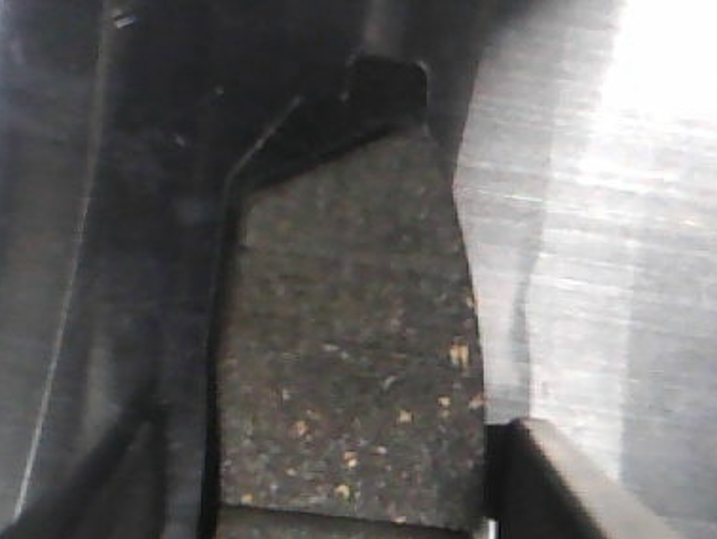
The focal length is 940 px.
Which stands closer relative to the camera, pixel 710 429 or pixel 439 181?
pixel 439 181

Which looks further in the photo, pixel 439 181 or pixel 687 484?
pixel 687 484

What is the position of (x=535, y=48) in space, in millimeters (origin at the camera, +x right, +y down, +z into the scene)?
(24, -30, 126)

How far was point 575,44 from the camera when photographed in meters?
0.13

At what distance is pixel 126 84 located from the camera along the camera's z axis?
12.3 centimetres

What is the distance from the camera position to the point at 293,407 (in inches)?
4.53

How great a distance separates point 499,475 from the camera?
0.12m

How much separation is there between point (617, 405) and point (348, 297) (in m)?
0.05

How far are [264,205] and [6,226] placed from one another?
3.9cm

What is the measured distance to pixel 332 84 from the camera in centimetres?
12.5

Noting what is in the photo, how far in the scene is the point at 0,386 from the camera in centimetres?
13.0

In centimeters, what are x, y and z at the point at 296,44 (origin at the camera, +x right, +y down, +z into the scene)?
(-0.8, -3.0, 12.4)

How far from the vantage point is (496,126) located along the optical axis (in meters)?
0.13

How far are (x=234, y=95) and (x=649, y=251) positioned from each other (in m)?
0.06

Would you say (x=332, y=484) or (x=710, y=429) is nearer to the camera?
(x=332, y=484)

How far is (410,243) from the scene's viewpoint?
4.51 inches

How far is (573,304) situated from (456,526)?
0.04 m

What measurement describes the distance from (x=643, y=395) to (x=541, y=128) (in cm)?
4.2

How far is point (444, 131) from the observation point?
0.419 ft

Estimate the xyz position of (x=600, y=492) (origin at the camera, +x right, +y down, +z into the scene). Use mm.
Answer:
(25, 23, 97)
